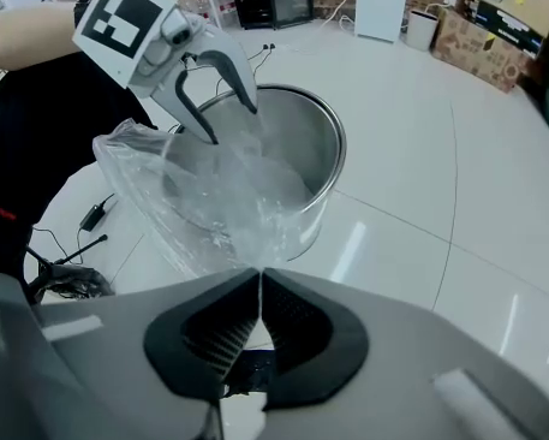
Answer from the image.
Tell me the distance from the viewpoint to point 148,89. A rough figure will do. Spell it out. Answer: thirteen centimetres
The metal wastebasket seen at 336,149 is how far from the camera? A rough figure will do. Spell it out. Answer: twenty centimetres
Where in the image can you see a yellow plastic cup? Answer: not found
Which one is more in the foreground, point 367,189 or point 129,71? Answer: point 129,71
